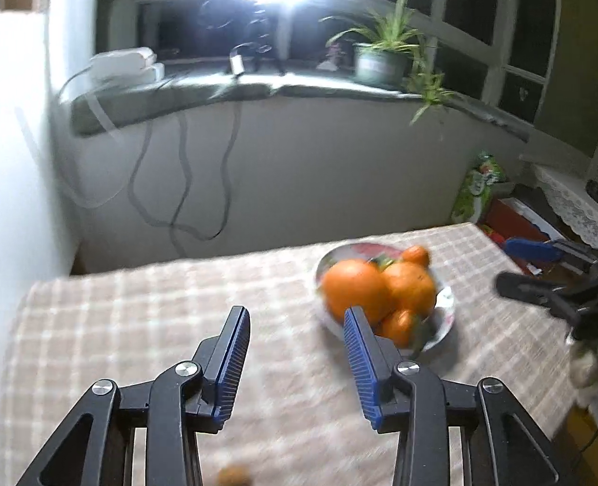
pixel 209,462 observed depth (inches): 7.3
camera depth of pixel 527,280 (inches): 5.7
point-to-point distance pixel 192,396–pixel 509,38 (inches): 98.1
